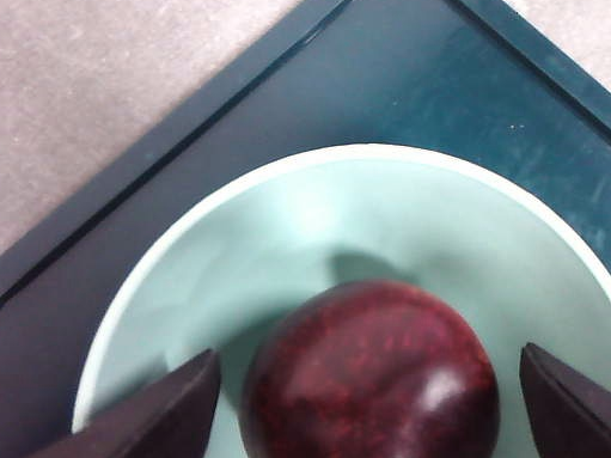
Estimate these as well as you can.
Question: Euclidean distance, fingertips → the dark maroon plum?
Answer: About 1.8 centimeters

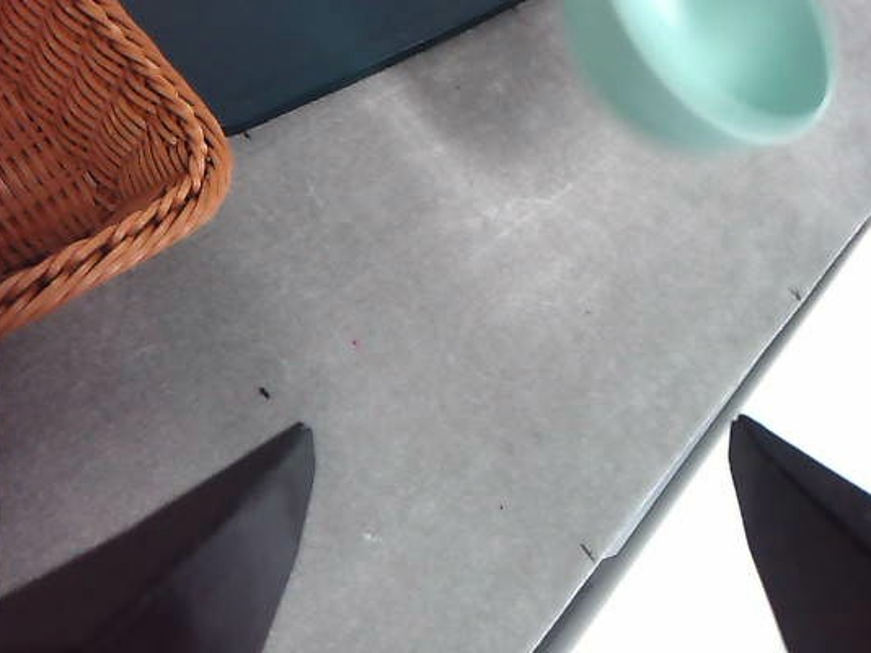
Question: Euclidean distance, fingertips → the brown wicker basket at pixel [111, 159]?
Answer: About 24.6 centimeters

